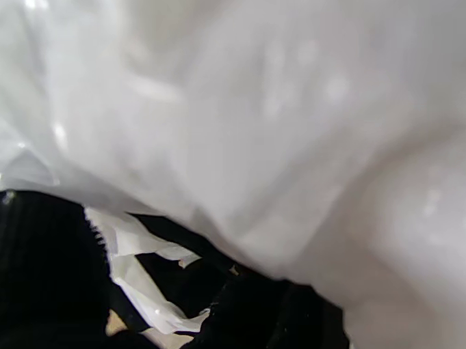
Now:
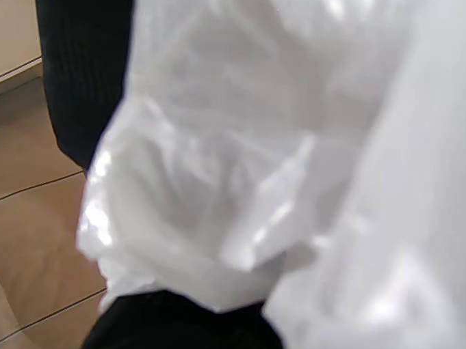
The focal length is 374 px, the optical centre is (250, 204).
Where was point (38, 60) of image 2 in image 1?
hidden
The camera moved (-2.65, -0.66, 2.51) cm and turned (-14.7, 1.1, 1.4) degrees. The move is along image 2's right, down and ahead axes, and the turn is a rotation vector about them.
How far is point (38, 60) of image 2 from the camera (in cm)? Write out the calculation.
Same point in image 1: hidden, so can't triangulate
Estimated depth: about 69.9 cm
